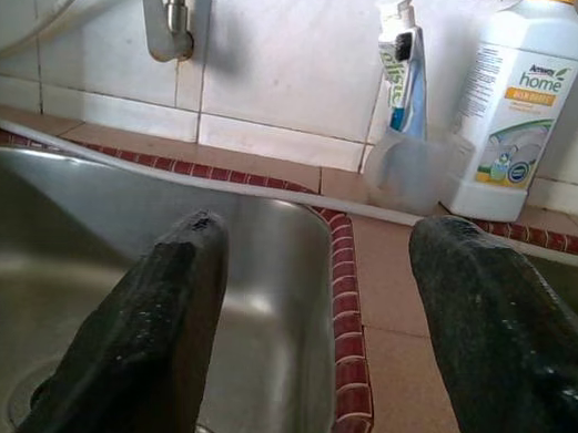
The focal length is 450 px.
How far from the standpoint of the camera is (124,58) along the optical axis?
468 mm

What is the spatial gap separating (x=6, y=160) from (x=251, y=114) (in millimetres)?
250

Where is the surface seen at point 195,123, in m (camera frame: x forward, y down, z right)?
(0.492, -0.105, -0.105)

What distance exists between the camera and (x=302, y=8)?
43.6cm

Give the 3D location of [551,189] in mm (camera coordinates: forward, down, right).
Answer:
(487, -30, 288)

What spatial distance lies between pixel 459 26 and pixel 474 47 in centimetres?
2.6

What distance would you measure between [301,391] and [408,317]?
104 millimetres

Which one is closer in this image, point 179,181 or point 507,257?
point 507,257

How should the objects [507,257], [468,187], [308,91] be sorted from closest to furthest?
[507,257], [468,187], [308,91]

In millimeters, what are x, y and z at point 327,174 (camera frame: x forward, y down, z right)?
(475, -46, 42)

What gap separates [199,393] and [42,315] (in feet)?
1.412

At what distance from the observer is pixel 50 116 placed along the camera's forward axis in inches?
19.48

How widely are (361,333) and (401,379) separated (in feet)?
0.116

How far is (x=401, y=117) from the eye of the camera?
37.5 centimetres

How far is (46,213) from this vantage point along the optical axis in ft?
1.484

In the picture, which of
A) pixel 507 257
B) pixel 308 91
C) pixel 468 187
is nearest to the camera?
pixel 507 257

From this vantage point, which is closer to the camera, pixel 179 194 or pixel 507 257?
pixel 507 257

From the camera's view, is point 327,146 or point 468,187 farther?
point 327,146

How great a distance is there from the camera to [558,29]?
35.6 centimetres

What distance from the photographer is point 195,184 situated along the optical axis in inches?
16.46

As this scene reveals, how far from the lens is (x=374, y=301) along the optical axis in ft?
0.950

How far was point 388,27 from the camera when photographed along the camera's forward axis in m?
0.350

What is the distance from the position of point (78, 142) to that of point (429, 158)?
343 millimetres
